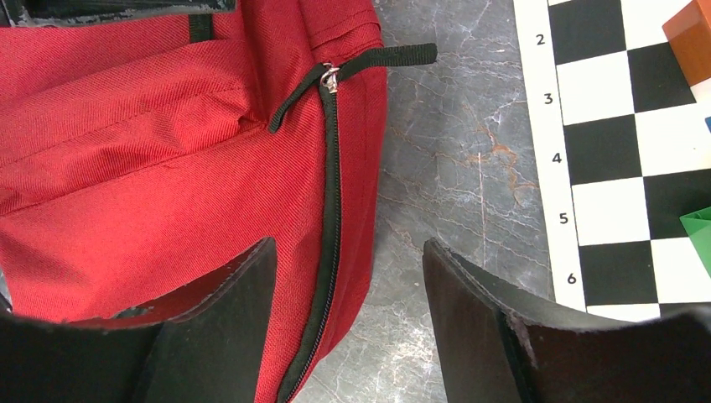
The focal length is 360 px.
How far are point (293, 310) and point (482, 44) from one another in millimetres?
199

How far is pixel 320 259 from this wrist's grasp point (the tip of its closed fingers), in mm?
24

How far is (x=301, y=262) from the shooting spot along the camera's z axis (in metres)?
0.166

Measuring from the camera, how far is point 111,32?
0.191 meters

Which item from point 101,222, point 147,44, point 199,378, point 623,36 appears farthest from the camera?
point 101,222

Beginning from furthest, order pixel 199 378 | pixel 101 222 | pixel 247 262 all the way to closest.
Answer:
pixel 101 222 > pixel 247 262 > pixel 199 378

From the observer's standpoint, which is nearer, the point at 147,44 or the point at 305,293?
the point at 305,293

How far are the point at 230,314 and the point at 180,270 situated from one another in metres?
0.150

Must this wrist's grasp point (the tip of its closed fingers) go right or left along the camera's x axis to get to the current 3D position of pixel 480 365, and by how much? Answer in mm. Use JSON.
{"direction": "right", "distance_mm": 31}

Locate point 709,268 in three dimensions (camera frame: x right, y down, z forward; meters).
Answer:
(0.194, 0.036, 0.196)

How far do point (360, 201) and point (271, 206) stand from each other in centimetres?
4.6

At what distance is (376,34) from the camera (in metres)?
0.187

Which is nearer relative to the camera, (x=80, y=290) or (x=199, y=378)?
(x=199, y=378)

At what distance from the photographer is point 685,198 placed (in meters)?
0.203

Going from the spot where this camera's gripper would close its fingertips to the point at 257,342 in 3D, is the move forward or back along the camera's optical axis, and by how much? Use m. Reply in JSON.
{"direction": "back", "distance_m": 0.031}

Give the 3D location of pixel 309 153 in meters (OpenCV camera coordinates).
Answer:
(-0.021, -0.024, 0.175)

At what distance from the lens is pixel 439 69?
24.2 centimetres

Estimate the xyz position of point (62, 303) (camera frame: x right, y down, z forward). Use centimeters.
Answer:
(-21.0, 7.3, 25.9)

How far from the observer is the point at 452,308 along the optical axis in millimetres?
105

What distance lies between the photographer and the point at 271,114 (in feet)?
0.615

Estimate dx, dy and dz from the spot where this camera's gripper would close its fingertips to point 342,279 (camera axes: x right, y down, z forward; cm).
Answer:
(-0.4, 2.0, 2.5)

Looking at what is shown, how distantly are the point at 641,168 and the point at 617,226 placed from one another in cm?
3.6

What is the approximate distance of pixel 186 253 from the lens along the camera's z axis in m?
0.217

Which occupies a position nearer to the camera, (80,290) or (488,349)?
(488,349)

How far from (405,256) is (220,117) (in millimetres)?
149

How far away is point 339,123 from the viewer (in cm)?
16.9

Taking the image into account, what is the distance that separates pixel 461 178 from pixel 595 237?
86 mm
